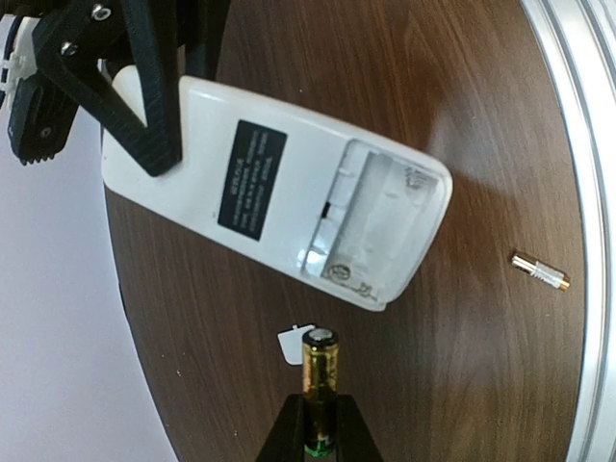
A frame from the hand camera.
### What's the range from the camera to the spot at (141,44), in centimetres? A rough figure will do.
8 cm

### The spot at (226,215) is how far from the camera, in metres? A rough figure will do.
0.11 m

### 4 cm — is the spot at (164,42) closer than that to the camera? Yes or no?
no

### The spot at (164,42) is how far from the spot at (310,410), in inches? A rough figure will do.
5 in

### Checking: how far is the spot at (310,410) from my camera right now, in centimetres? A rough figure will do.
9 cm

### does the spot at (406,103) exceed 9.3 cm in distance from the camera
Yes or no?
yes

